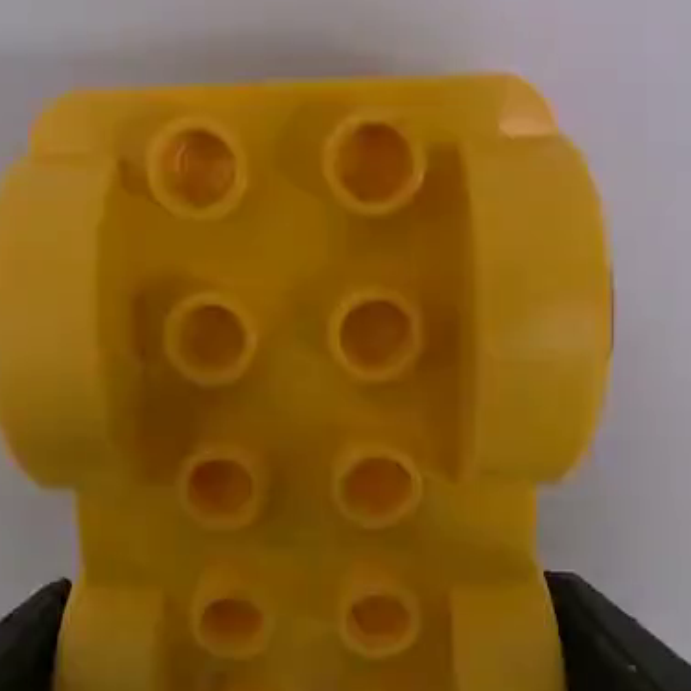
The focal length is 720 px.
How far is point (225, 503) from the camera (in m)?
0.072
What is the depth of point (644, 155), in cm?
8.8
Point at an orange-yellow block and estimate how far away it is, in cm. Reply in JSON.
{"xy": [295, 319], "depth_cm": 7.0}
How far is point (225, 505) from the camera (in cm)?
7.2
